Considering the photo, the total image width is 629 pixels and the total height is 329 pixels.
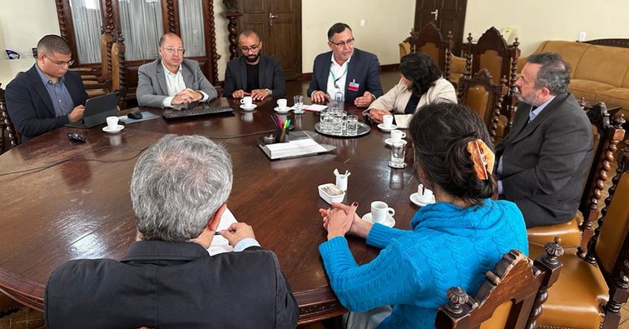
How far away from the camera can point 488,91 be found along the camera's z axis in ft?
8.96

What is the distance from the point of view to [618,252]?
1.45 m

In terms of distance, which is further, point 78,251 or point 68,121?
point 68,121

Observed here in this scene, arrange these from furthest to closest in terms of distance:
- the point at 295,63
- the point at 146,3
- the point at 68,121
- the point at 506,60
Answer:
the point at 295,63 > the point at 146,3 > the point at 506,60 > the point at 68,121

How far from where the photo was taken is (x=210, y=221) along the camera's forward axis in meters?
0.98

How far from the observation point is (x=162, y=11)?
17.5 ft

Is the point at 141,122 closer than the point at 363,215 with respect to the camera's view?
No

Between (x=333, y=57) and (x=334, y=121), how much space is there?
1264 mm

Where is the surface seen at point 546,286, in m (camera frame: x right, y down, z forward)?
(0.51, 0.27, 0.95)

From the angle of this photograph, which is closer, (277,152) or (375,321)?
(375,321)

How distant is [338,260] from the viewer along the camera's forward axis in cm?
116

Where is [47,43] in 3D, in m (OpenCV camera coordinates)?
(-1.58, -0.72, 2.57)

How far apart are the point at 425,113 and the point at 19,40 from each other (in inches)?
219

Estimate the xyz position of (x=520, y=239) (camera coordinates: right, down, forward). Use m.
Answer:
(0.52, 0.19, 1.09)

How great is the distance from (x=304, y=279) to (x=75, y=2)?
5.09 meters

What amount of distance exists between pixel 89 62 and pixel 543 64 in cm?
494

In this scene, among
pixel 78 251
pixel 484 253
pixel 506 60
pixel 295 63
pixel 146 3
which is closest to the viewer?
pixel 484 253

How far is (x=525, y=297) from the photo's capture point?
923 mm

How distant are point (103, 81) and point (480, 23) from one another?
5.97 metres

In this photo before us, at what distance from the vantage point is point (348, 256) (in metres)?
1.18

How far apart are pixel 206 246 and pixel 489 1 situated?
7.43 metres

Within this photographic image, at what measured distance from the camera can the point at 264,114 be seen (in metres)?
2.81

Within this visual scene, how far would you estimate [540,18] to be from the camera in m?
6.42
